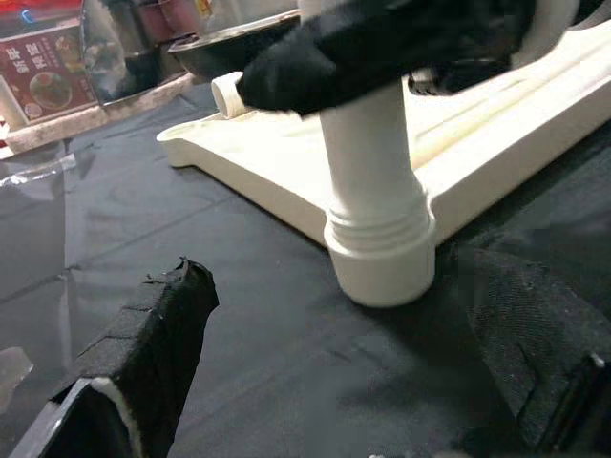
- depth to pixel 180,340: 0.081 m
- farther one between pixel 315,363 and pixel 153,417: Pixel 315,363
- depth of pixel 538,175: 0.254 m
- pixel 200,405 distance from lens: 0.168 m
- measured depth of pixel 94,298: 0.257 m
